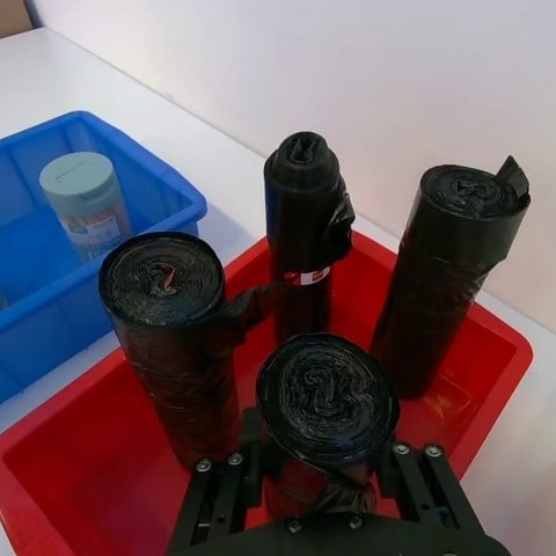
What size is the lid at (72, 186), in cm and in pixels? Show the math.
Actual span ~ 4.6 cm
Edge pixels: (46, 195), (113, 173)
Span in pixels = sqrt((113 - 46)**2 + (195 - 173)**2) = 71 px
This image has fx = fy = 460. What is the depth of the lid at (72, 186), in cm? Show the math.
Distance = focal length * actual span / span in pixels = 460 * 4.6 / 71 = 29.8 cm
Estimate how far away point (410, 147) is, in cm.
35.0
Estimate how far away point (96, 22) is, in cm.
54.9
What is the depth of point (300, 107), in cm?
40.2
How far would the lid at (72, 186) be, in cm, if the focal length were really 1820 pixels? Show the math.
Distance = focal length * actual span / span in pixels = 1820 * 4.6 / 71 = 117.9 cm
